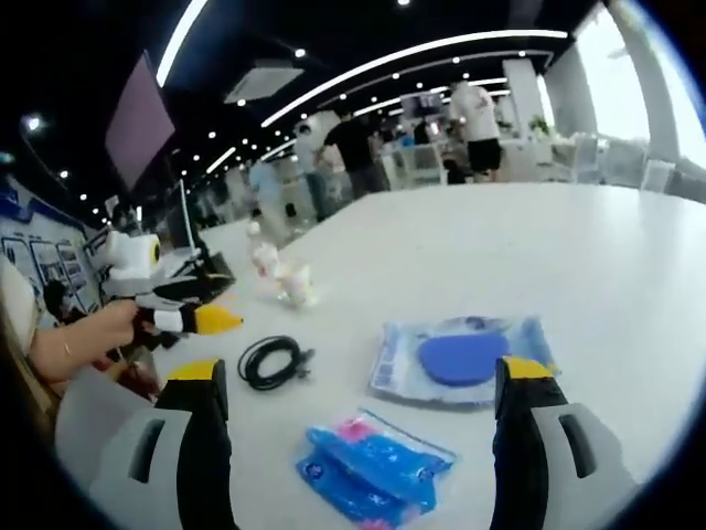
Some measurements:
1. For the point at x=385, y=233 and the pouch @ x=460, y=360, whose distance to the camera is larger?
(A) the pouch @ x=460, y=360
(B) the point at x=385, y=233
(B) the point at x=385, y=233
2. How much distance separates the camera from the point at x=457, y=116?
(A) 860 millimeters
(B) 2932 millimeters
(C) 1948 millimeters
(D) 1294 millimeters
(C) 1948 millimeters
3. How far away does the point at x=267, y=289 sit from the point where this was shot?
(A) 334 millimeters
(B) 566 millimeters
(B) 566 millimeters
